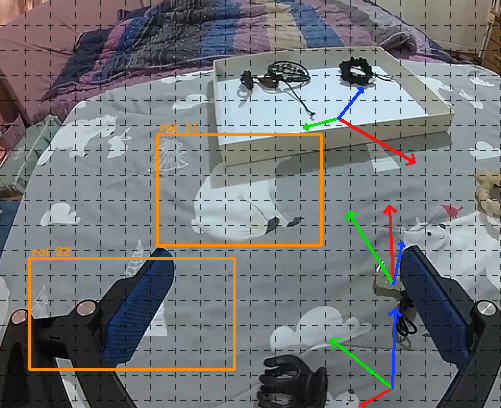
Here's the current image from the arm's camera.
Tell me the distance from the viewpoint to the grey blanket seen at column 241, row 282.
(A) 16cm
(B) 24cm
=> (B) 24cm
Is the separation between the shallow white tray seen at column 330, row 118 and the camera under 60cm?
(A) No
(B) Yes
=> (B) Yes
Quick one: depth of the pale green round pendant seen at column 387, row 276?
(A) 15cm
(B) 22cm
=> (B) 22cm
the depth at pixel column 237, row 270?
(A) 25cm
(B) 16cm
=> (A) 25cm
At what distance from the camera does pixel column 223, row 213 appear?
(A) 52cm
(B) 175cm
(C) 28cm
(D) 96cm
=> (C) 28cm
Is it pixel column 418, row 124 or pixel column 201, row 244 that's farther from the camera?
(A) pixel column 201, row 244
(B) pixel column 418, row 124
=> (B) pixel column 418, row 124
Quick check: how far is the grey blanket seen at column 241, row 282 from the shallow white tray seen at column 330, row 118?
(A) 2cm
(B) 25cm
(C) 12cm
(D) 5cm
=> (B) 25cm
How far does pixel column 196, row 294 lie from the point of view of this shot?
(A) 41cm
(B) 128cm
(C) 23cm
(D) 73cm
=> (C) 23cm
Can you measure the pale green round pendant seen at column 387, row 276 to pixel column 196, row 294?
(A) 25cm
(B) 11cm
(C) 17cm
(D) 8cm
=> (C) 17cm
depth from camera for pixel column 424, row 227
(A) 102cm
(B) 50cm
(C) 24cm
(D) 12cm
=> (C) 24cm
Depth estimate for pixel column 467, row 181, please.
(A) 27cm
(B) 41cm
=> (A) 27cm
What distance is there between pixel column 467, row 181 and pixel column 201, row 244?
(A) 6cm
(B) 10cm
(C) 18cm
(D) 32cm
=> (D) 32cm
